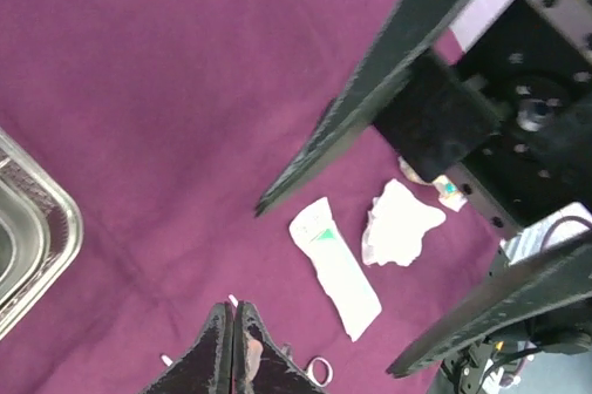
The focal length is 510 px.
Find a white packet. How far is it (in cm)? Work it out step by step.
Position in the image: (313, 229)
Edge pixels: (304, 209), (366, 329)
Span in the image = √((366 − 304)² + (329 − 209)²) = 135 px
Physical span ≈ 13.0 cm
Depth = focal length × physical span / span in the image = 510 × 13.0 / 135 = 49.1 cm
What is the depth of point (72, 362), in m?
0.32
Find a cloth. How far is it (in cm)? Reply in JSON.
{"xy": [157, 74], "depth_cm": 39.0}
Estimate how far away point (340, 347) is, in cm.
46.5
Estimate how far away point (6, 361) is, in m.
0.30
